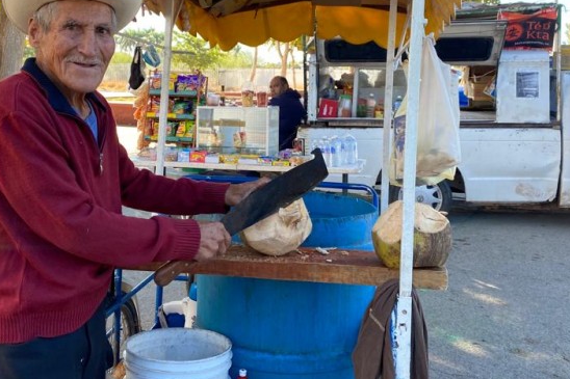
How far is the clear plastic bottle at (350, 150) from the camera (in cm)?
649.6
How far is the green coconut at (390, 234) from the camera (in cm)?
216.6
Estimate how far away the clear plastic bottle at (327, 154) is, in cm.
638.1
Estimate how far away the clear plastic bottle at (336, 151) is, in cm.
637.9
